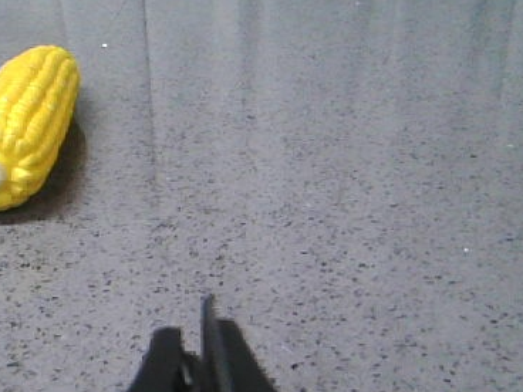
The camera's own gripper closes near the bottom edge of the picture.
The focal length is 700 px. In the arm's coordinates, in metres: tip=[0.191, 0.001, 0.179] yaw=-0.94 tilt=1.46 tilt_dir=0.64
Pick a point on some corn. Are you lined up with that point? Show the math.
Corn: at (13, 124)
Going straight down, the gripper lands: below the image
Error right in the image ≈ -0.082 m
Error up in the image ≈ 0.195 m
Image right, in the arm's axes = (cos(yaw), sin(yaw)) = (cos(-0.94), sin(-0.94)) = (0.590, -0.808)
Image up, in the arm's axes = (-sin(yaw), cos(yaw)) = (0.808, 0.590)
Move = error right · image right + error up · image up = -0.082 · (0.590, -0.808) + 0.195 · (0.808, 0.590) = (0.109, 0.181) m
New position = tip + move = (0.191, 0.001) + (0.109, 0.181) = (0.300, 0.182) m
Length of the move = √(0.109² + 0.181²) = 0.211 m
Lined up (within 0.02 m)? 0.211 ≥ 0.02, so no
